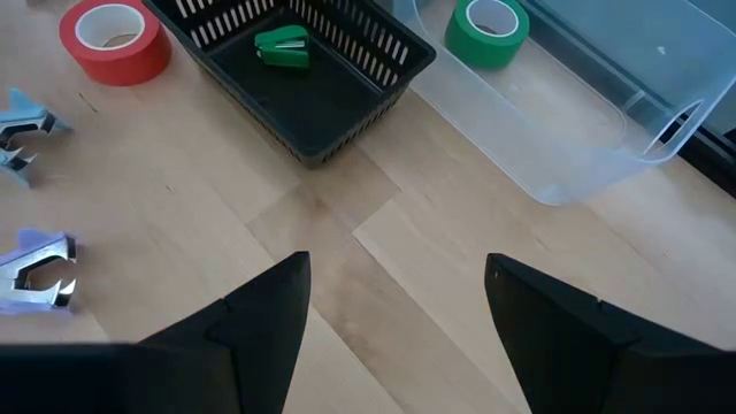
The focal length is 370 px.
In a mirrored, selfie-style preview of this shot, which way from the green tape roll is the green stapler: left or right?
right
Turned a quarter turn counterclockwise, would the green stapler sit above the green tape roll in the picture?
no
